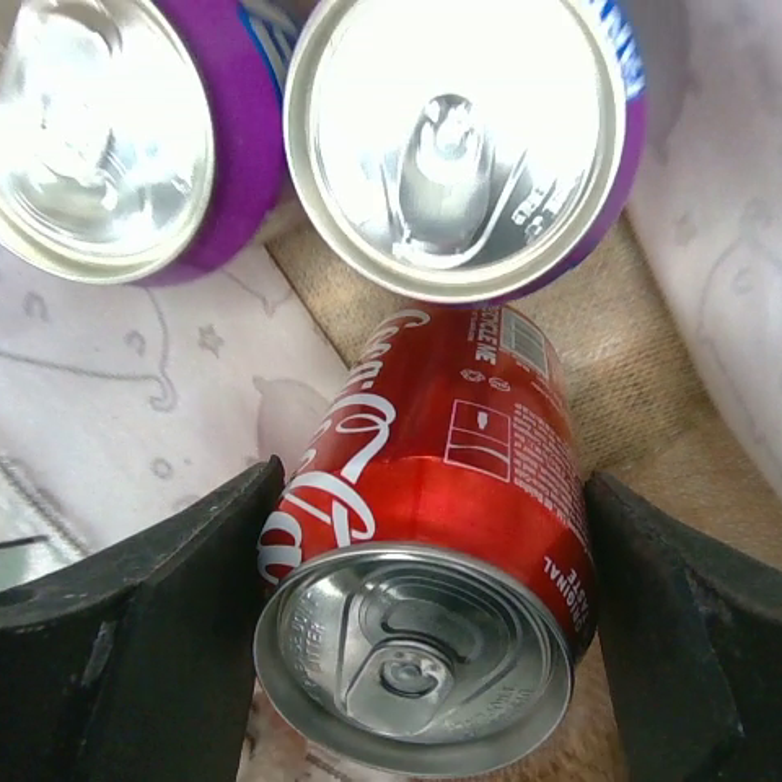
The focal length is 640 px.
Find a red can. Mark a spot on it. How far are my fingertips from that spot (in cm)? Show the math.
Where the fingertips would meet: pixel (431, 476), depth ≈ 14.9 cm
Red can: pixel (427, 626), depth ≈ 10.1 cm
Forward = object depth - fingertip depth = 10.1 - 14.9 = -4.8 cm
Right of the fingertips ≈ 0.0 cm
Down from the fingertips ≈ 1.8 cm
Distance = √(forward² + right² + down²) = √((-4.8)² + 0.0² + 1.8²) = 5.1 cm
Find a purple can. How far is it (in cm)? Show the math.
Pixel: (463, 134)
Edges: (287, 152), (639, 152)
Size in pixels = 639 - 287 = 352 px
Real size ≈ 5.6 cm
Depth = focal length · real size / size in pixels = 640 · 5.6 / 352 = 10.2 cm
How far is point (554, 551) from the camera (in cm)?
10.3
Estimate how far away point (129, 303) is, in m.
0.155
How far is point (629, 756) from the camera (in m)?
0.101
